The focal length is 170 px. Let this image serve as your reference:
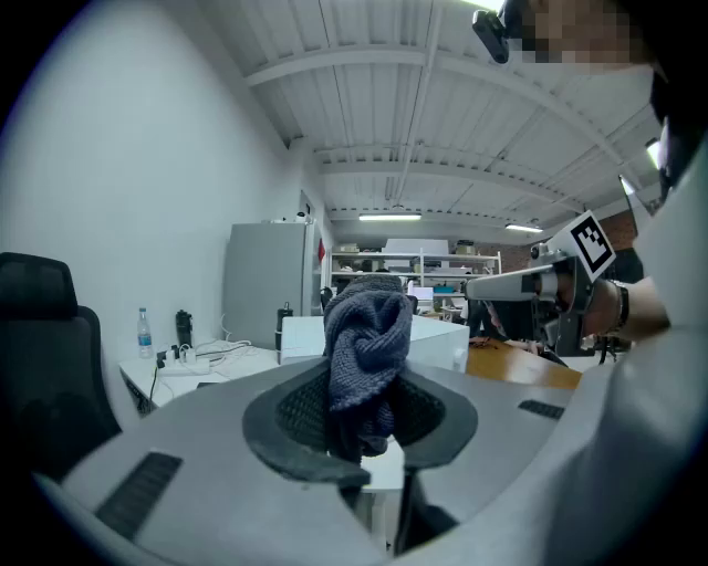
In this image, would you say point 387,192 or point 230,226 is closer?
point 230,226

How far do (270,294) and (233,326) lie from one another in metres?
0.33

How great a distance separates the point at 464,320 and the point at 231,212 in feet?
10.72

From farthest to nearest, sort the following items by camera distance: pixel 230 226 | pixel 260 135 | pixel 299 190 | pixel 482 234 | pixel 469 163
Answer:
1. pixel 482 234
2. pixel 469 163
3. pixel 299 190
4. pixel 260 135
5. pixel 230 226

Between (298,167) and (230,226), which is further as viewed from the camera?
(298,167)

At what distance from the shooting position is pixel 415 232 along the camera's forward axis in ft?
12.42

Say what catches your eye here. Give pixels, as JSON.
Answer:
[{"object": "bunched grey cloth", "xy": [365, 343]}]

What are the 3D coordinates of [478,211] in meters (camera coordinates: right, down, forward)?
(2.785, -1.483, 3.120)

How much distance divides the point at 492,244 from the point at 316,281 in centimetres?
469.3

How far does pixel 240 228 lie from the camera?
0.91 meters

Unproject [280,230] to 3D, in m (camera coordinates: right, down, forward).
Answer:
(-0.441, -0.280, 0.928)

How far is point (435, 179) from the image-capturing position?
2348 millimetres

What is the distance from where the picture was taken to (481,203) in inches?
109.80

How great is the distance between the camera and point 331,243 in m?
3.85

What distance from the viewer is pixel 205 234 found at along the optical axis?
0.79 metres

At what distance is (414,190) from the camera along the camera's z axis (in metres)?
2.75

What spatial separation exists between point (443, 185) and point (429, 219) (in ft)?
3.66

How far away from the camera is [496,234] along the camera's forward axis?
3.48m
